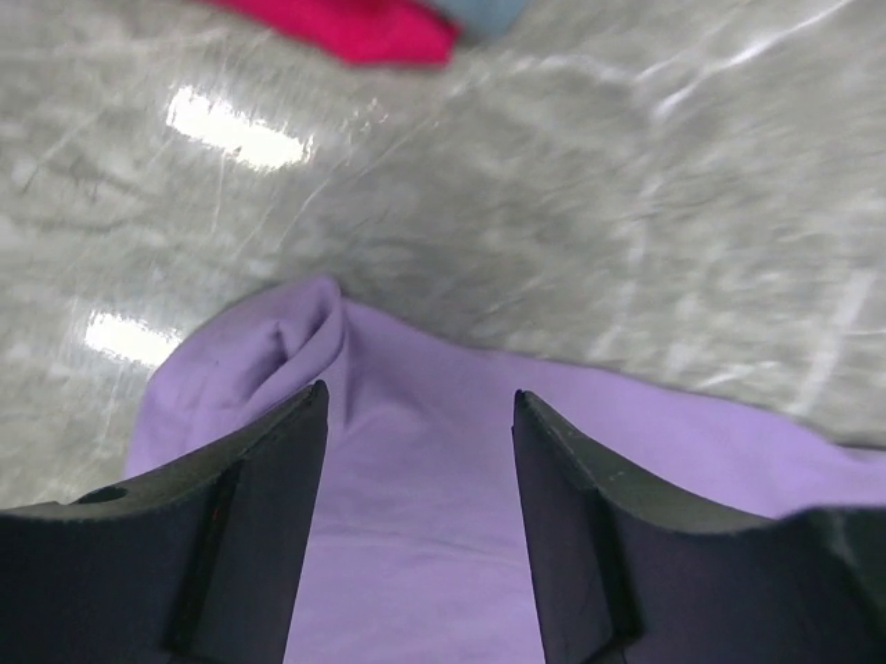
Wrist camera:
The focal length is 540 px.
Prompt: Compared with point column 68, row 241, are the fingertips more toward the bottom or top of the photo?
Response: Bottom.

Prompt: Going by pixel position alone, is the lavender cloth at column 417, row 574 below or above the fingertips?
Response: Below.

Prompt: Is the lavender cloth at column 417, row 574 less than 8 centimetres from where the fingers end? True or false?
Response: False.

